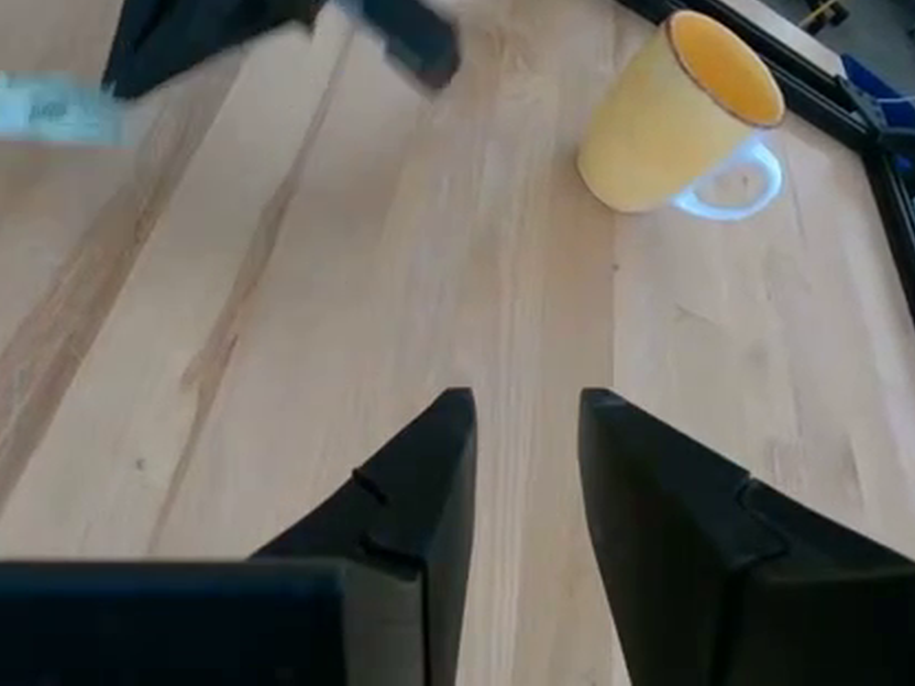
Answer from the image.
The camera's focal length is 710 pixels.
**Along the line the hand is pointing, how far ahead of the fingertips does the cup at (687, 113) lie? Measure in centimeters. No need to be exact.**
~29 cm.

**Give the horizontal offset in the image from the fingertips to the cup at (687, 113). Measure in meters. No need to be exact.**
Right: 0.11 m.

